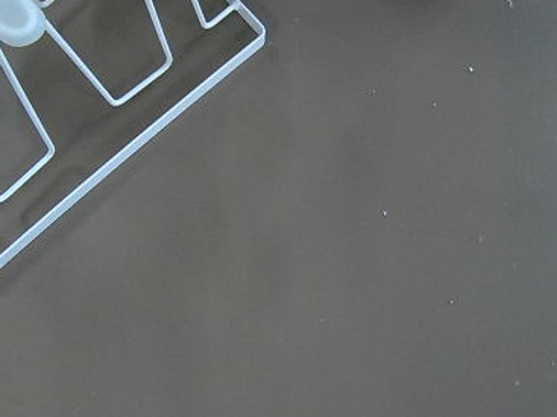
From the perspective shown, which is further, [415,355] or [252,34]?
[252,34]

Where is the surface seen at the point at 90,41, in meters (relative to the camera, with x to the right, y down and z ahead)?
(-0.114, -0.101, 0.436)

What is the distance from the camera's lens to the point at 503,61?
0.449 metres

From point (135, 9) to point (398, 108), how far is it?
173 millimetres

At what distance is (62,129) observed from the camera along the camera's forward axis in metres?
0.424

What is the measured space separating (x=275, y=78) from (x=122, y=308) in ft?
0.546

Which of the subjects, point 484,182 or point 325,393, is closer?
point 325,393

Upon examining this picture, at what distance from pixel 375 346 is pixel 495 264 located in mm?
89

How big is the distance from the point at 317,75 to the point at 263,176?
0.074 metres

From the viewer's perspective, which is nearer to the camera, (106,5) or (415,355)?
(415,355)

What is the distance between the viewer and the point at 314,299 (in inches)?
16.18

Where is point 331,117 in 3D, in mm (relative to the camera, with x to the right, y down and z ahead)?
(33, -56, 435)

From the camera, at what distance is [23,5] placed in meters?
0.272

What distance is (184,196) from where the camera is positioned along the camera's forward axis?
0.420 meters

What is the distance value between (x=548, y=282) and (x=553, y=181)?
0.064 meters

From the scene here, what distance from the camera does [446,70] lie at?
446 mm

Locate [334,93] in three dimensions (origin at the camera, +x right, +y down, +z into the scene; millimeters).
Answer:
(35, -72, 439)

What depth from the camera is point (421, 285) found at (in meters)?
0.416

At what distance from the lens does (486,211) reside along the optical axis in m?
0.428

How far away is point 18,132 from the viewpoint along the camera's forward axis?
1.384 ft

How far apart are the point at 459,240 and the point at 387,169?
61mm
